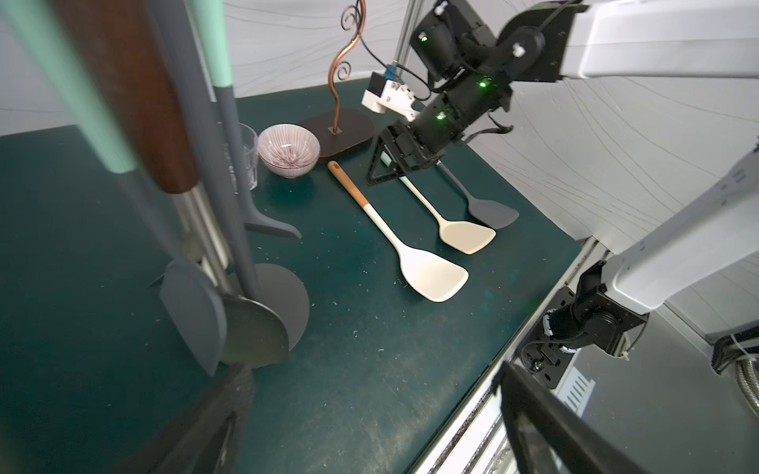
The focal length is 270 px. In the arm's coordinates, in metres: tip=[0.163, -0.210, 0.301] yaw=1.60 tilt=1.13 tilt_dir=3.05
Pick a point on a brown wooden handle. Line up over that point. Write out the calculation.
Brown wooden handle: at (109, 28)
Where the gripper would land: (316, 423)
Gap right in the image ≈ -0.088 m
Gap up in the image ≈ 0.066 m
Image right, in the arm's axes = (cos(yaw), sin(yaw)) = (cos(1.60), sin(1.60)) = (-0.029, 1.000)
Image up, in the arm's axes = (-sin(yaw), cos(yaw)) = (-1.000, -0.029)
Move = gap right * image right + gap up * image up = -0.088 * (-0.029, 1.000) + 0.066 * (-1.000, -0.029) = (-0.063, -0.090) m
New position = tip + move = (0.163, -0.210) + (-0.063, -0.090) = (0.100, -0.300) m
Length of the move = sqrt((-0.063)^2 + (-0.090)^2) = 0.110 m
Already lined up (within 0.02 m)? 0.110 >= 0.02, so no
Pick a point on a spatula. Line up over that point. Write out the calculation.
Spatula: at (436, 277)
Where the gripper would land: (316, 423)
Gap right in the image ≈ 0.169 m
Gap up in the image ≈ 0.188 m
Image right, in the arm's axes = (cos(yaw), sin(yaw)) = (cos(1.60), sin(1.60)) = (-0.029, 1.000)
Image up, in the arm's axes = (-sin(yaw), cos(yaw)) = (-1.000, -0.029)
Move = gap right * image right + gap up * image up = 0.169 * (-0.029, 1.000) + 0.188 * (-1.000, -0.029) = (-0.193, 0.164) m
New position = tip + move = (0.163, -0.210) + (-0.193, 0.164) = (-0.030, -0.046) m
Length of the move = sqrt((-0.193)^2 + 0.164^2) = 0.253 m
Already lined up (within 0.02 m)? 0.253 >= 0.02, so no
